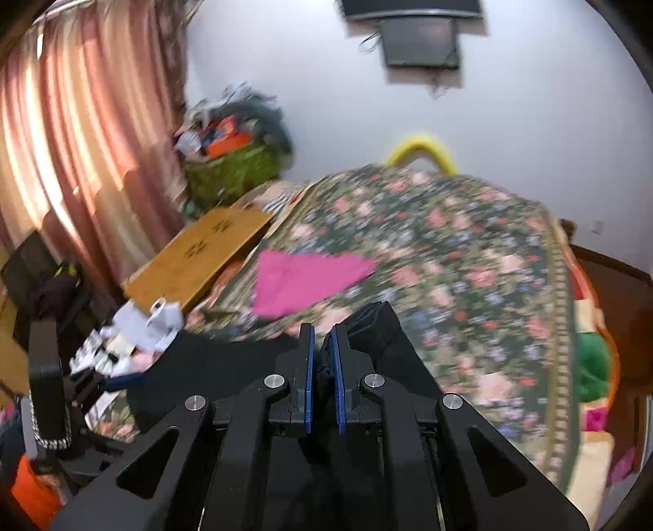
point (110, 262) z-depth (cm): 117.6
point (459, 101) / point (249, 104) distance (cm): 123.5
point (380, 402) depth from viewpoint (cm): 7.0
